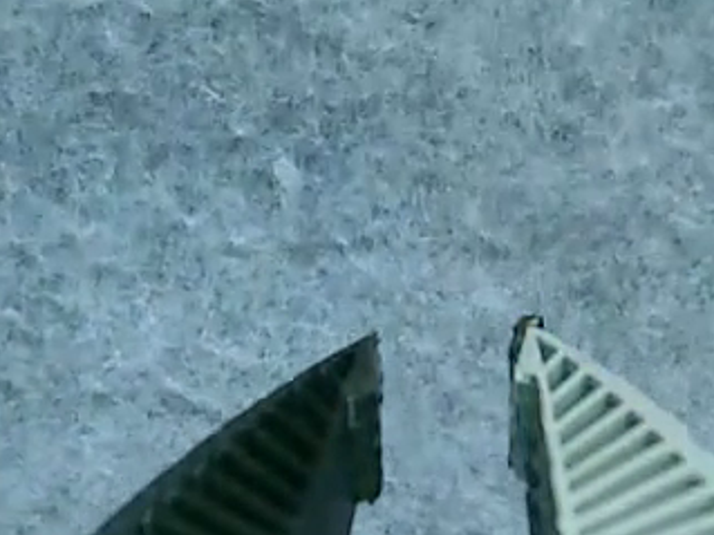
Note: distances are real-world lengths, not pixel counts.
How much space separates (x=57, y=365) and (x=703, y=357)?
10.6 centimetres

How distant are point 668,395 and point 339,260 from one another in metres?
0.057

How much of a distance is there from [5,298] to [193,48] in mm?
53

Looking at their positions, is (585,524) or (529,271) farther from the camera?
(529,271)

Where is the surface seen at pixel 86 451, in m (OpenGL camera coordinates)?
(-0.045, -0.030, -0.174)

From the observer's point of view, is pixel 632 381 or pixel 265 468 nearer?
pixel 265 468

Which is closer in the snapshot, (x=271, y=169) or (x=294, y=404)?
(x=294, y=404)

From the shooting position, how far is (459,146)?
0.538ft

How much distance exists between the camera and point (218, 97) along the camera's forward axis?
0.170 metres

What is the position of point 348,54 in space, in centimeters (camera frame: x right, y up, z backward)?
(-0.2, 3.5, -16.6)

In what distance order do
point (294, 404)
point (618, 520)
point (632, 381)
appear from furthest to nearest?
point (632, 381)
point (294, 404)
point (618, 520)

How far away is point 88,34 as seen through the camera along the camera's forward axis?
17.3cm

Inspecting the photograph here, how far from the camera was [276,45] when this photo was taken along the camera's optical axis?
168 mm

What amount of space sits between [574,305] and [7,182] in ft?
0.318

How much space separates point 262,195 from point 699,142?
0.072m

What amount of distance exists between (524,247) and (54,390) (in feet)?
0.269

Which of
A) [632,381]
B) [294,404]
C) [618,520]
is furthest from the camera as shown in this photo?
[632,381]

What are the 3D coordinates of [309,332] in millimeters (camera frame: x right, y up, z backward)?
(-8, -11, -168)

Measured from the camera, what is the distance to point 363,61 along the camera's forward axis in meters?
0.166

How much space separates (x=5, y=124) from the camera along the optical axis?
0.575ft

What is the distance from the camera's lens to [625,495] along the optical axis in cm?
9.7

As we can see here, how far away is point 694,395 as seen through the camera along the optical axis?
0.159m

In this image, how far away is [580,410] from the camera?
0.111 meters
